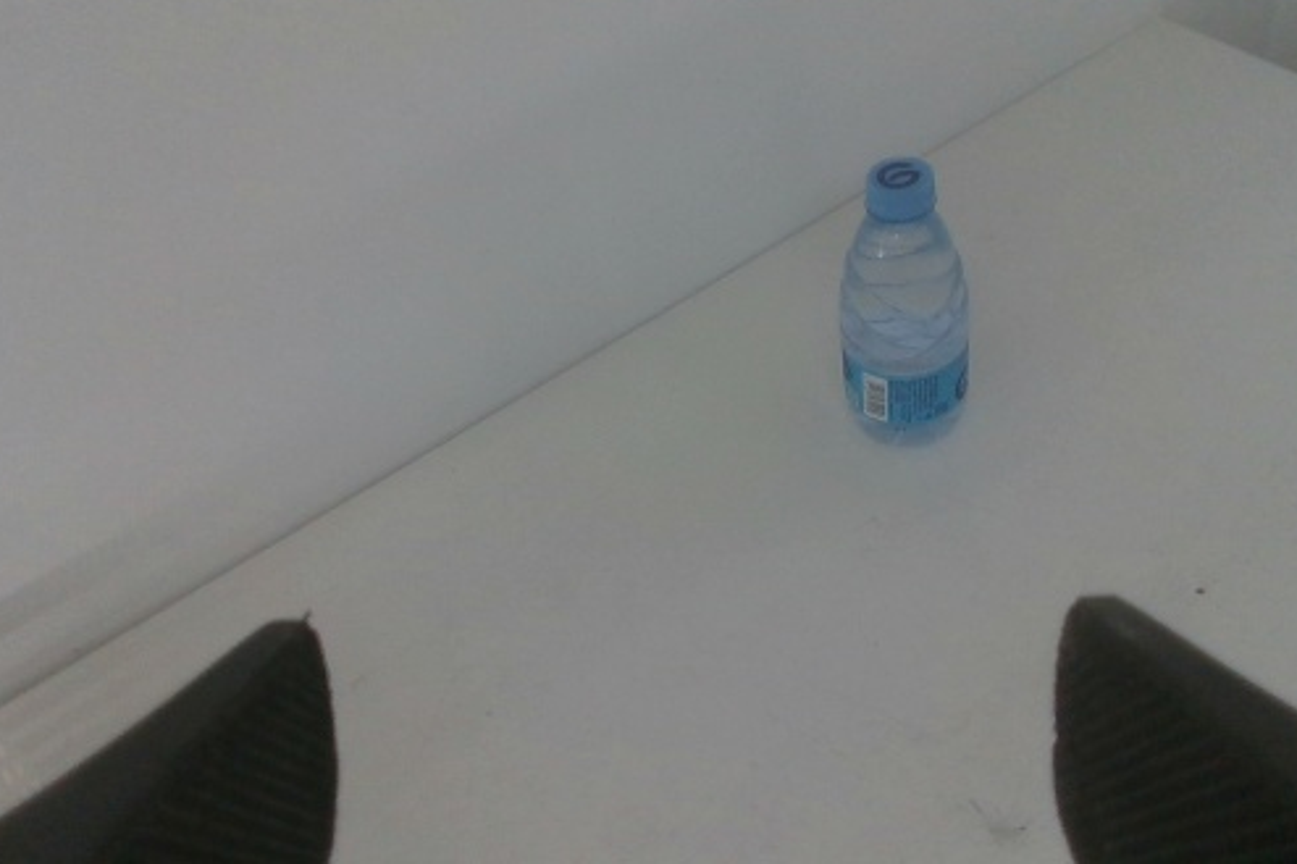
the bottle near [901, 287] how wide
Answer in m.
Around 0.063 meters, I'd say.
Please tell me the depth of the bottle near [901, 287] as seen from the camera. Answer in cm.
Close to 56.5 centimeters.
